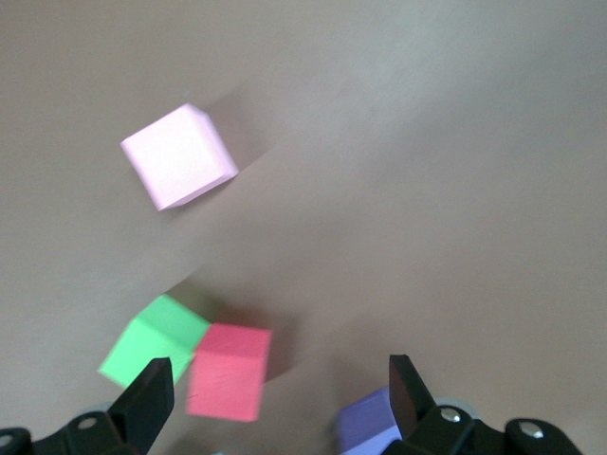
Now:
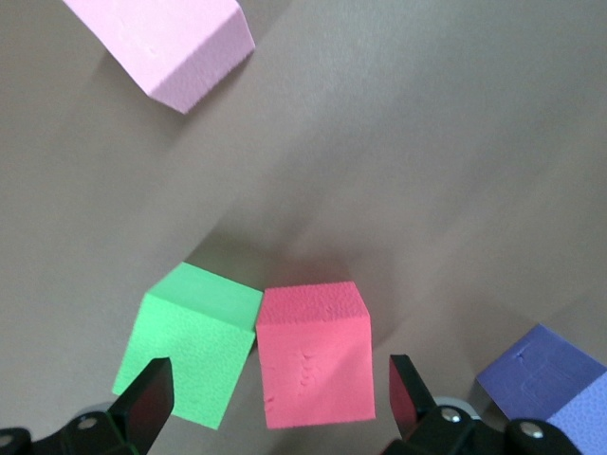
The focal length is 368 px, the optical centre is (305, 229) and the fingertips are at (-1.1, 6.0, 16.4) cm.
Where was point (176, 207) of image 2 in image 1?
[166, 259]
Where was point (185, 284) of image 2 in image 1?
[160, 311]
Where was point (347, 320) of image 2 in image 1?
[251, 358]
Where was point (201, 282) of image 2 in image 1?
[171, 311]
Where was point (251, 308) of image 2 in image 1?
[198, 335]
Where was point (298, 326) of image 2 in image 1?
[220, 355]
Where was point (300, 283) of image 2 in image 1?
[236, 324]
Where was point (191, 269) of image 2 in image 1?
[167, 299]
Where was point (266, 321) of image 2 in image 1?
[204, 347]
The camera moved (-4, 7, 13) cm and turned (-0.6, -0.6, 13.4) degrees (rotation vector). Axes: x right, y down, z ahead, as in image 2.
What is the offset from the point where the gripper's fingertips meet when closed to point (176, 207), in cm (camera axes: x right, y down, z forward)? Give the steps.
Match in image 1: (166, 259)
Lens distortion: small
Without the rotation = (166, 259) rotated by (0.6, 0.6, -13.4) degrees = (181, 286)
Disparity in y = 286 - 207 = 79 px
Pixels from centre = 286 - 229 = 57 px
Depth = (focal length * move down - pixels from centre * move ahead) / disparity = (368 * 7 - 57 * 13) / 79 = (2576 - 741) / 79 = 1835 / 79 = 23.2 cm
Right of the camera = (x - centre x) * depth / focal length = (176 - 305) * 23.2 / 368 = -8.1 cm
Down from the camera = (y - centre y) * depth / focal length = (207 - 229) * 23.2 / 368 = -1.4 cm
From the fingertips = (right, down, depth) - fingertips = (-8.1, -1.4, 23.2) - (-1.1, 6.0, 16.4) = (-7.0, -7.4, 6.8) cm
Between the fingers? no
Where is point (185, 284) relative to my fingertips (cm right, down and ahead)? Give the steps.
Match in image 1: (160, 311)
Lens distortion: small
Without the rotation = (160, 311) rotated by (0.6, 0.6, -13.4) degrees = (187, 337)
Disparity in y = 337 - 284 = 53 px
Pixels from centre = 337 - 229 = 108 px
Depth = (focal length * move down - pixels from centre * move ahead) / disparity = (368 * 7 - 108 * 13) / 53 = (2576 - 1404) / 53 = 1172 / 53 = 22.1 cm
Right of the camera = (x - centre x) * depth / focal length = (185 - 305) * 22.1 / 368 = -7.2 cm
Down from the camera = (y - centre y) * depth / focal length = (284 - 229) * 22.1 / 368 = 3.3 cm
From the fingertips = (right, down, depth) - fingertips = (-7.2, 3.3, 22.1) - (-1.1, 6.0, 16.4) = (-6.1, -2.7, 5.7) cm
Between the fingers? no
